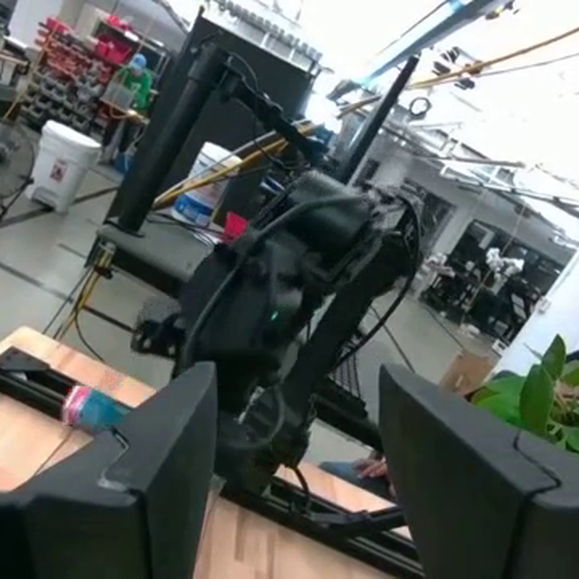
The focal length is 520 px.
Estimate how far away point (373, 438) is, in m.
1.000
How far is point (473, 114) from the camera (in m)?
4.780
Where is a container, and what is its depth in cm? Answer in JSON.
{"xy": [69, 151], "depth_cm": 362.9}
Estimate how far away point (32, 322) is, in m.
2.526
